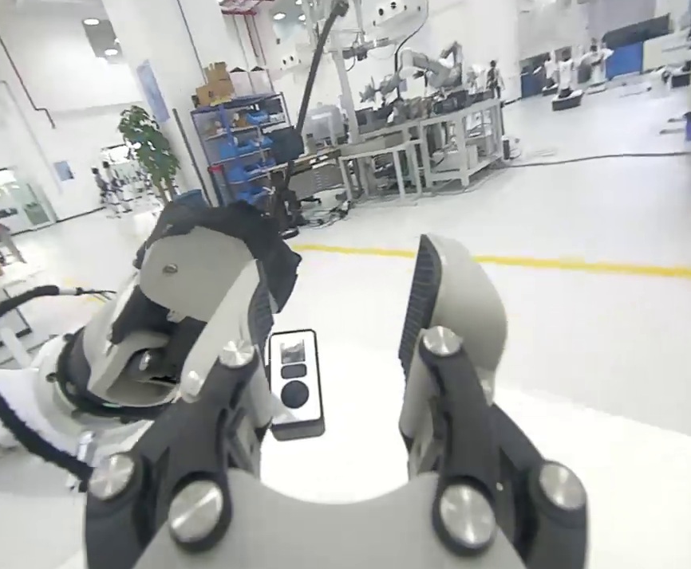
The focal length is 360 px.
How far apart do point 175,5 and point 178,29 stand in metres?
0.275

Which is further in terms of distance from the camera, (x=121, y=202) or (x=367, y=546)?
(x=121, y=202)

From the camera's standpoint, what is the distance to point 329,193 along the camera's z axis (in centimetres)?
436.0

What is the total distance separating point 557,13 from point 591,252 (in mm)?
4972

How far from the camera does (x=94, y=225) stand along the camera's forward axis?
584.1cm

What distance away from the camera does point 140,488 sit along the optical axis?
0.212 ft

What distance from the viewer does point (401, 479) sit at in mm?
380

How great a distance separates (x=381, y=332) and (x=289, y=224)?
2241 mm

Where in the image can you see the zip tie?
(310, 78)

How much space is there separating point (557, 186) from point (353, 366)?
3321mm

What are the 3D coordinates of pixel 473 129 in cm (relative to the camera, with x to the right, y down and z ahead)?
(142.0, -174.4, 388.1)

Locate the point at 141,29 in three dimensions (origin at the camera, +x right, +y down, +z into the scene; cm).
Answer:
(-242.8, -303.9, 394.1)

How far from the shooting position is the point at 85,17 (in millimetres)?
5332

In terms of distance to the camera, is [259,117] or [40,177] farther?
[40,177]

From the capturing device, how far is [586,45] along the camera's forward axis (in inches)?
198.30

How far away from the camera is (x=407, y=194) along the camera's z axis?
4071 mm

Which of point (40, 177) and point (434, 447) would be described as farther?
point (40, 177)

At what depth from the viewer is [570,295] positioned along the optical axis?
1770mm
